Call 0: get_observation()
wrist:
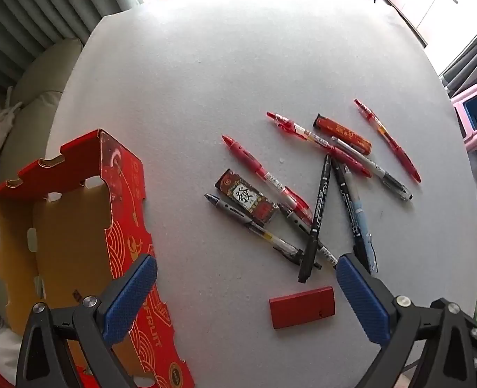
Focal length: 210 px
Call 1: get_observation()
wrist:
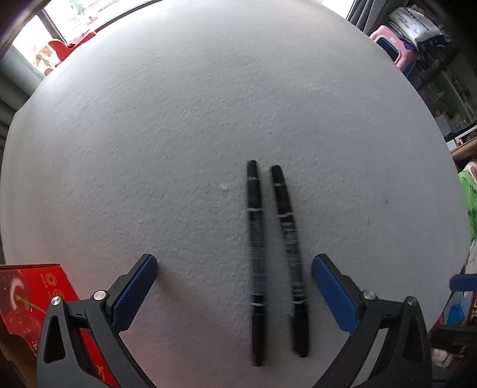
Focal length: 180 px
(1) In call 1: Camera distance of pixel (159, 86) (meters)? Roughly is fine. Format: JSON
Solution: {"result_m": 0.12}
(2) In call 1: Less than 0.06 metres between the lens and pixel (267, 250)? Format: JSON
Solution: {"result": false}
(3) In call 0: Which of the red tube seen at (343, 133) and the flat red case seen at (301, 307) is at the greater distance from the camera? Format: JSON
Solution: {"result": "red tube"}
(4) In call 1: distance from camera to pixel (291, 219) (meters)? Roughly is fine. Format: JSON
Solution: {"result_m": 0.10}
